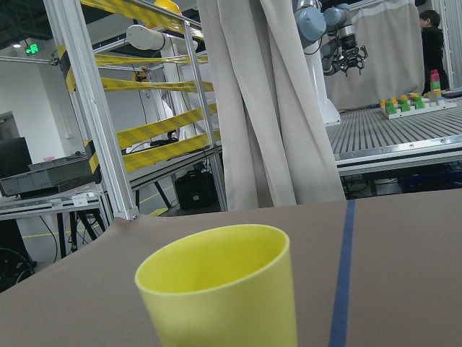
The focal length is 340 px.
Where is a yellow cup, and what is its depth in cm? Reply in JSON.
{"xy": [215, 288], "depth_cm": 13.1}
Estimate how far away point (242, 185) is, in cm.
107.2
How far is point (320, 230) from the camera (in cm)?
39.9
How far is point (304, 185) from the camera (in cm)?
103.4
